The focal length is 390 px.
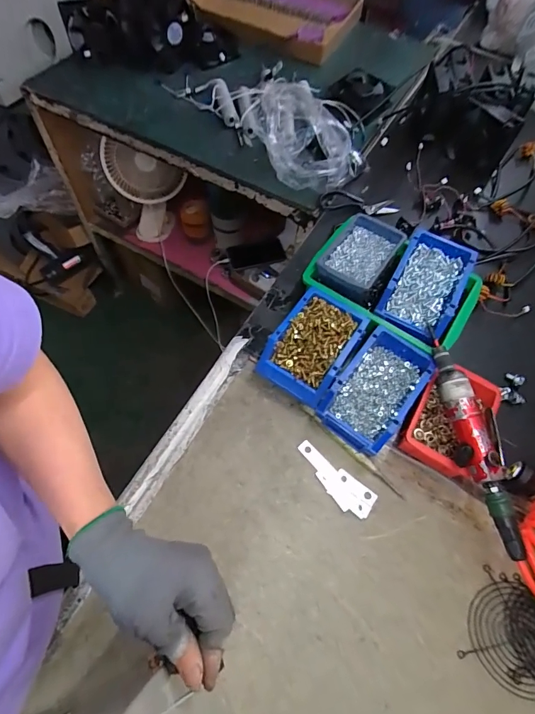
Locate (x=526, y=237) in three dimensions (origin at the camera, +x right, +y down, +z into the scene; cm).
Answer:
(48.7, -22.4, 73.8)

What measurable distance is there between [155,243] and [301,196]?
1.984 feet

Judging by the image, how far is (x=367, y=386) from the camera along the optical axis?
573mm

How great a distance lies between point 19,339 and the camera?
26.0cm

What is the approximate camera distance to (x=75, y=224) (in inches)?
50.43

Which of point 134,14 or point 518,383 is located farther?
point 134,14

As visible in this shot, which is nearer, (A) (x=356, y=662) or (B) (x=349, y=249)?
(A) (x=356, y=662)

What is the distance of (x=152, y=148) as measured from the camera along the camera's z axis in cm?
83.0

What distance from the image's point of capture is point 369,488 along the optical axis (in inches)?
21.32

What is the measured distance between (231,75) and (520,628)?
119.7 cm

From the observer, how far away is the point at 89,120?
0.861 meters

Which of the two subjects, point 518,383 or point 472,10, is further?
point 472,10

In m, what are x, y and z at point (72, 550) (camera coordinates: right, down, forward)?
(-0.145, 0.144, 0.292)

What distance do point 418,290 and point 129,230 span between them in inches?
37.15

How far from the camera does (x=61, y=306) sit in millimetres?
1438

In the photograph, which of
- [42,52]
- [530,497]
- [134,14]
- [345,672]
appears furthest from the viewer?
[42,52]

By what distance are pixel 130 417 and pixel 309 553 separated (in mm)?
1014

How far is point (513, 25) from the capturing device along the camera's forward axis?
97.2cm

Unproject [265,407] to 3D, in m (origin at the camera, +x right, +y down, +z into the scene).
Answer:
(-0.003, 0.076, 0.587)

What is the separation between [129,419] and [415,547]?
108.8 centimetres

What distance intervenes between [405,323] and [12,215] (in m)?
1.260

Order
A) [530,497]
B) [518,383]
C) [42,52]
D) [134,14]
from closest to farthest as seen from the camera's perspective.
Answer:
[530,497]
[518,383]
[134,14]
[42,52]

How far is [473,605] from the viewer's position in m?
0.483
